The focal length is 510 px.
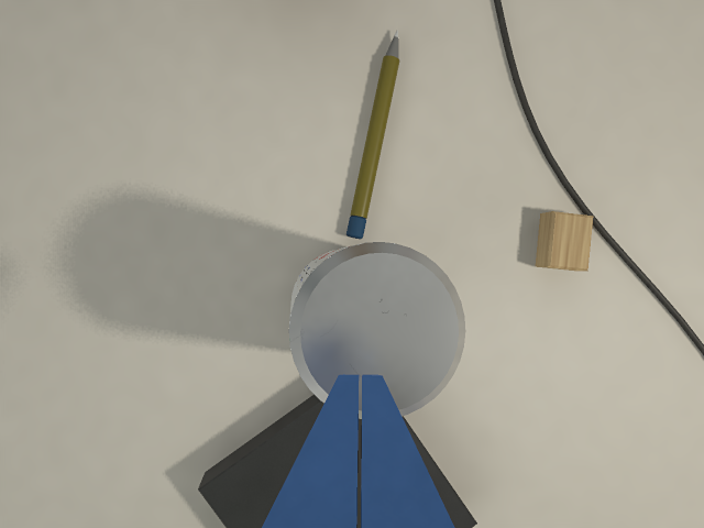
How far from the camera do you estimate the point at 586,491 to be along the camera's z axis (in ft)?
1.059

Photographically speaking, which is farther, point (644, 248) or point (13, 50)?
point (644, 248)

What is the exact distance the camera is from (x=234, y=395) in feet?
0.975

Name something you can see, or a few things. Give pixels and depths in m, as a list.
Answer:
- can (377,322): 0.183 m
- block (564,241): 0.301 m
- pen (374,141): 0.295 m

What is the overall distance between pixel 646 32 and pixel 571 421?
0.253m

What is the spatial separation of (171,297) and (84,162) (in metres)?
0.090

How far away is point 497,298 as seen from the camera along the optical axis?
0.315 m

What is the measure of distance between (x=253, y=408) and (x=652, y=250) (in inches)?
10.65

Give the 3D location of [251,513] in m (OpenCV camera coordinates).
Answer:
(-0.055, 0.135, 0.275)

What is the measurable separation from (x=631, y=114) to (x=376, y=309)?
248mm

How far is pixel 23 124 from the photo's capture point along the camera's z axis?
28.3 cm

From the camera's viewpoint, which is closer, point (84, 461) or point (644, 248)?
point (84, 461)

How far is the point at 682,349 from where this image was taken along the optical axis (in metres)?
0.329

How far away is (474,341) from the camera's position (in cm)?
31.3

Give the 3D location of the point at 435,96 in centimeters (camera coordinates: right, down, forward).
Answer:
(5.1, -10.2, 30.9)

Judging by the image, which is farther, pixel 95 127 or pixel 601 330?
pixel 601 330

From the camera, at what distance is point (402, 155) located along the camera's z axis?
307mm

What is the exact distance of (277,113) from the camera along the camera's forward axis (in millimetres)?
298
